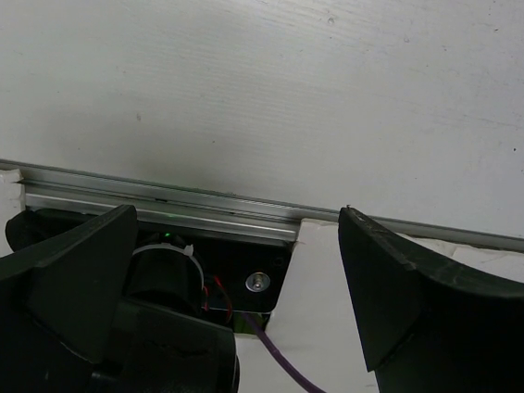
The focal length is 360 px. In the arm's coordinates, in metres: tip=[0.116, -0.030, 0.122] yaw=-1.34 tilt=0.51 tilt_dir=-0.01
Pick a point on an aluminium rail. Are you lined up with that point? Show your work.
Aluminium rail: pixel (238, 203)
Spot straight below the gripper: (220, 136)
Error right in the picture ≈ 0.012 m
Error up in the picture ≈ -0.054 m
Picture right, in the arm's axes = (cos(yaw), sin(yaw)) = (cos(-1.34), sin(-1.34)) = (0.229, -0.973)
Picture up, in the arm's axes = (-sin(yaw), cos(yaw)) = (0.973, 0.229)
Move = error right · picture right + error up · picture up = 0.012 · (0.229, -0.973) + (-0.054) · (0.973, 0.229) = (-0.050, -0.024) m
Target = tip + move = (0.116, -0.030) + (-0.050, -0.024) = (0.066, -0.054) m
Distance to move = √((-0.050)² + (-0.024)²) = 0.055 m
Lined up (within 0.02 m)? 0.055 ≥ 0.02, so no
